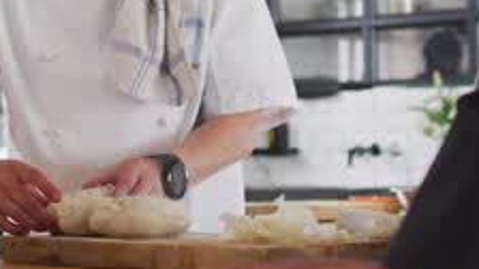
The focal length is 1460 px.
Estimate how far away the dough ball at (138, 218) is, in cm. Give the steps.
Endpoints: (88, 218), (190, 217)
Real size ≈ 12.1 cm
Apparent size = sqrt((190 - 88)^2 + (218 - 217)^2) = 102 px
Depth = focal length * real size / apparent size = 1460 * 12.1 / 102 = 173.2 cm
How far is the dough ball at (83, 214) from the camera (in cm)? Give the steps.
Endpoints: (49, 209), (116, 208)
Real size ≈ 8.4 cm
Apparent size = sqrt((116 - 49)^2 + (209 - 208)^2) = 67 px
Depth = focal length * real size / apparent size = 1460 * 8.4 / 67 = 183.0 cm
